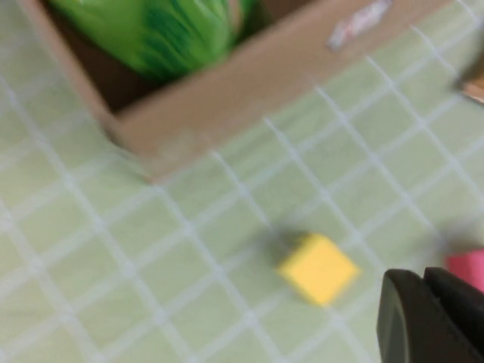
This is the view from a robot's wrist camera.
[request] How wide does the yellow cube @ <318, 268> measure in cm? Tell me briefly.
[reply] Roughly 4.0 cm.
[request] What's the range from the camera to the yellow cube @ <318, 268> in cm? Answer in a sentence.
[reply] The yellow cube @ <318, 268> sits about 30.0 cm away.
